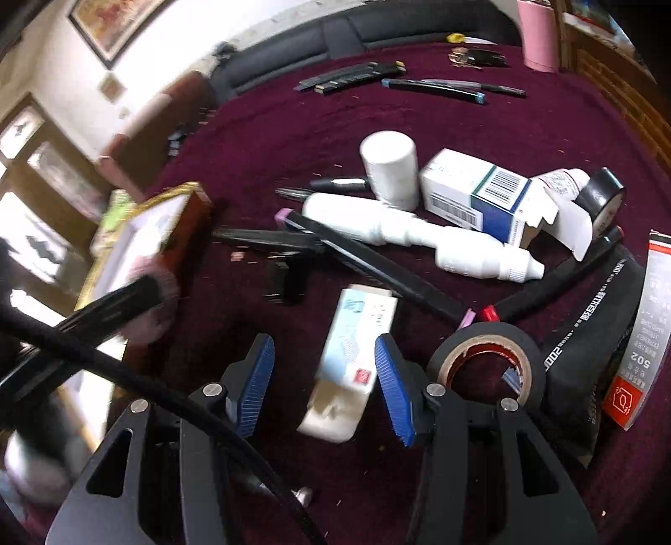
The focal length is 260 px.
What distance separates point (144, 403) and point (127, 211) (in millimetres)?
2174

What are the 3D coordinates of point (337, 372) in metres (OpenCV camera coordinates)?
(0.007, 0.050, 0.129)

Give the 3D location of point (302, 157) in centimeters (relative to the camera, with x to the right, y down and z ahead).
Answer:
(-2.3, -13.1, 26.5)

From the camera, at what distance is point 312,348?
0.15 metres

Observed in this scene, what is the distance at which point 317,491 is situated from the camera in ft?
0.35

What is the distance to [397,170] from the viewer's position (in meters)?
0.14

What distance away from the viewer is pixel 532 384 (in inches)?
2.98

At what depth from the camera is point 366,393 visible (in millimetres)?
118

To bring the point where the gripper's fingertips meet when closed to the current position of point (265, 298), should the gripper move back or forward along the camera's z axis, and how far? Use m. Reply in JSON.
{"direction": "forward", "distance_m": 0.059}

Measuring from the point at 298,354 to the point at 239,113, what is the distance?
0.53 m

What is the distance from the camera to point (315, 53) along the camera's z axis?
0.96 metres

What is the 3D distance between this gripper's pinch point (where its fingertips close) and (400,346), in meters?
0.04

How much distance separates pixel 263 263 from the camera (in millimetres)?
206

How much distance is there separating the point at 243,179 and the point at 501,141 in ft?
0.95

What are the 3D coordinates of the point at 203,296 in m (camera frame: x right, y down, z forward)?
(-0.109, 0.019, 0.217)

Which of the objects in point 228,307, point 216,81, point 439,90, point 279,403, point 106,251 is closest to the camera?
point 279,403

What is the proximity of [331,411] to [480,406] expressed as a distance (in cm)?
7.7

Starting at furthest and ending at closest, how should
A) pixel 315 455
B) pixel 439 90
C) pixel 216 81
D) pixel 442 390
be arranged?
pixel 216 81 > pixel 439 90 > pixel 315 455 > pixel 442 390

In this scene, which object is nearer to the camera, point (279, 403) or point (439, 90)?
point (279, 403)

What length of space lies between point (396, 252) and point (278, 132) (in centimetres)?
27.6

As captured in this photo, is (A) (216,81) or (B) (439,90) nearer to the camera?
(B) (439,90)

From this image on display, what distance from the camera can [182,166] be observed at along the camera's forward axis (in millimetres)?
439

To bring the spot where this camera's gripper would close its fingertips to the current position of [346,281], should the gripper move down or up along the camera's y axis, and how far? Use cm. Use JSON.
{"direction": "up", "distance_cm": 3.3}

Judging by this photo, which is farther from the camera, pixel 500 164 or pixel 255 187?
pixel 255 187

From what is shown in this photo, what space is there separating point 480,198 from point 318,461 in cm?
17.1

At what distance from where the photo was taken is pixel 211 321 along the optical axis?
0.652ft

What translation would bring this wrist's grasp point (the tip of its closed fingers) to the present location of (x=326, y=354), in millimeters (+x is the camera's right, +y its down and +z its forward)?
(0, 6, 7)
